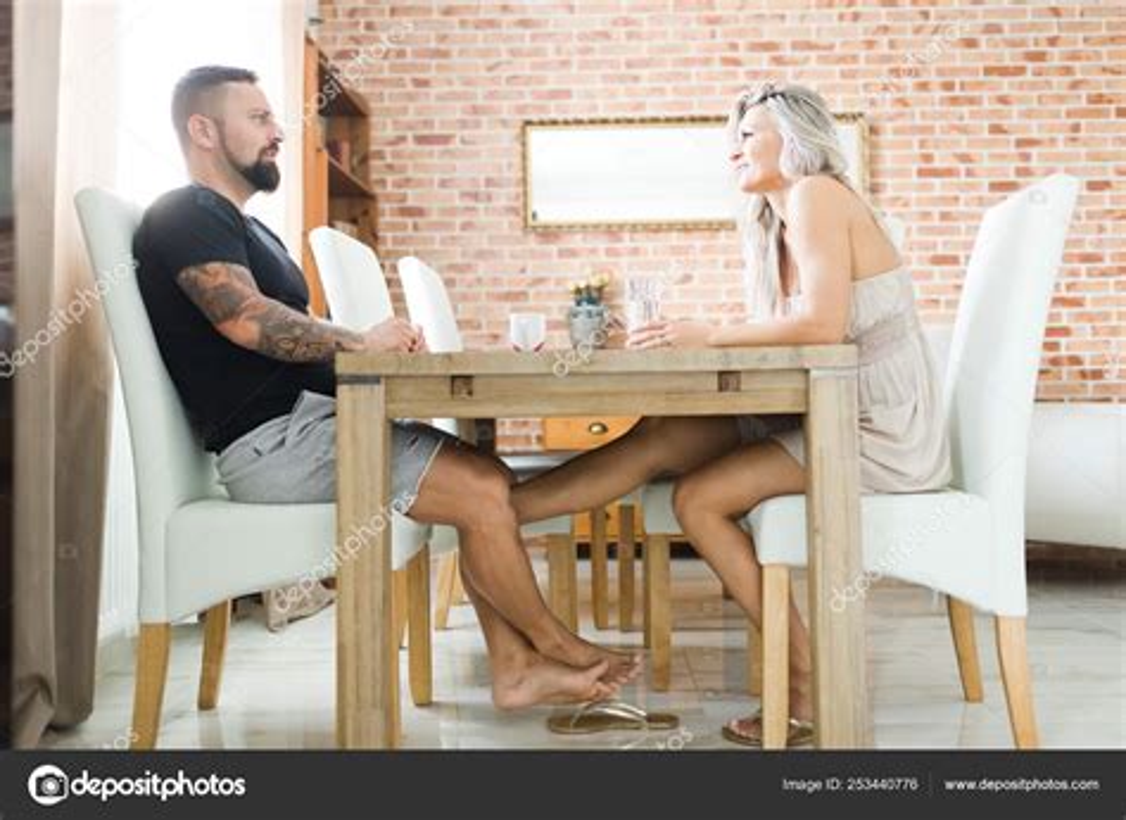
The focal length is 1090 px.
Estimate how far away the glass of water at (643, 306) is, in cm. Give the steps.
Opposite edges: (636, 273), (635, 331)
Real size ≈ 9.9 cm
Size in pixels = √((636 − 635)² + (331 − 273)²) = 58 px
Distance = focal length × real size / size in pixels = 1090 × 9.9 / 58 = 186.1 cm
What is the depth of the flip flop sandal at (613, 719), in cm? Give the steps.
Opposite edges: (546, 722), (677, 716)
Real size ≈ 22.8 cm
Size in pixels = √((677 − 546)² + (722 − 716)²) = 131 px
Distance = focal length × real size / size in pixels = 1090 × 22.8 / 131 = 189.7 cm
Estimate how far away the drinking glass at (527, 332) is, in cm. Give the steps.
Opposite edges: (527, 312), (527, 352)
Real size ≈ 6.8 cm
Size in pixels = 352 − 312 = 40 px
Distance = focal length × real size / size in pixels = 1090 × 6.8 / 40 = 185.3 cm
